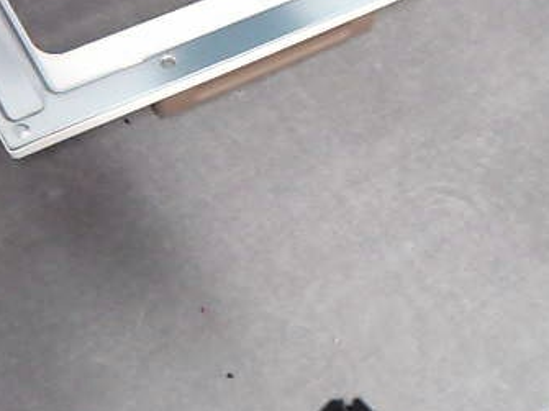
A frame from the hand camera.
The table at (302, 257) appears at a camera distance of 15.5 inches.
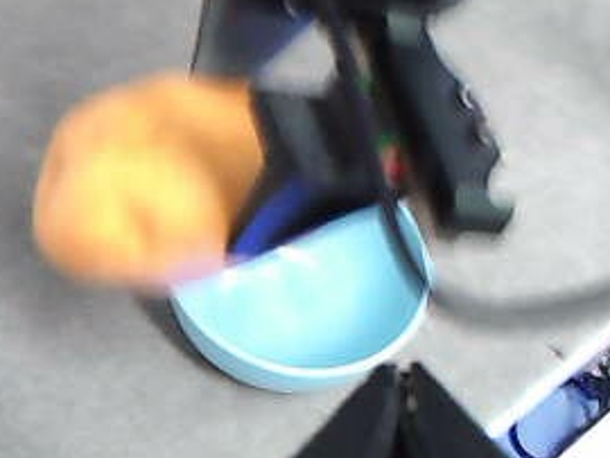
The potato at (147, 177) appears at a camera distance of 10.9 inches.
